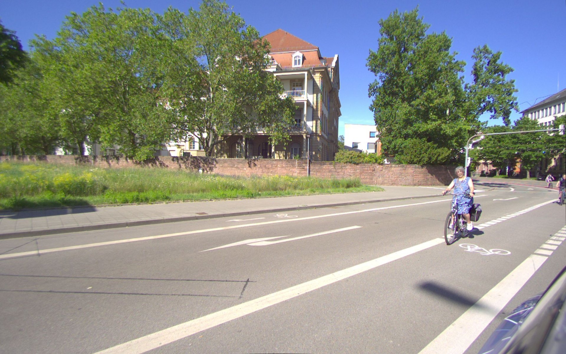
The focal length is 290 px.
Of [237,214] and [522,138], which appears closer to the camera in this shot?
[237,214]

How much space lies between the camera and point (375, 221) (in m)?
9.20

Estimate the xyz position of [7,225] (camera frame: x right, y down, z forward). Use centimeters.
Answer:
(-652, 120, 701)

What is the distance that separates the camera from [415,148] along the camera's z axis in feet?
104

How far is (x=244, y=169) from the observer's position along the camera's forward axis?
103ft

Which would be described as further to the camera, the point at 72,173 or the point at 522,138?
the point at 522,138

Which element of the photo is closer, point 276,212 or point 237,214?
point 237,214

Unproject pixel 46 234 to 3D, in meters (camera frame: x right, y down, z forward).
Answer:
(-5.45, 1.37, 6.85)

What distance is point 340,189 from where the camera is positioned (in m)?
19.2

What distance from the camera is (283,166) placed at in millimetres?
30372

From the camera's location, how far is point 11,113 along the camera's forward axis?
123ft

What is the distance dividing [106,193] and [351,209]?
381 inches

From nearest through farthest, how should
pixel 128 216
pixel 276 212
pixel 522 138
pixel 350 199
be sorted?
pixel 128 216 < pixel 276 212 < pixel 350 199 < pixel 522 138

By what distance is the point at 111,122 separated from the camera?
3259cm

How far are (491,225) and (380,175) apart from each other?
22204 millimetres

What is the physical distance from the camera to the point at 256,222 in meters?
8.90

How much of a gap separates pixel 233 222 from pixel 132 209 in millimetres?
3594

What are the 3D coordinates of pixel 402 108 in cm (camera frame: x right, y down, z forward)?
(1376, -703, 3264)

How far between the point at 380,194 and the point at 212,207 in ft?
38.9

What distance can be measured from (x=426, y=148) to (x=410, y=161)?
208 centimetres

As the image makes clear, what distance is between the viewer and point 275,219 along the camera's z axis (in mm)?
9385

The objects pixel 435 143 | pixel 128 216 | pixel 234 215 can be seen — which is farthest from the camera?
pixel 435 143

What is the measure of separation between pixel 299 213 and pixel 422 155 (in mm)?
25709
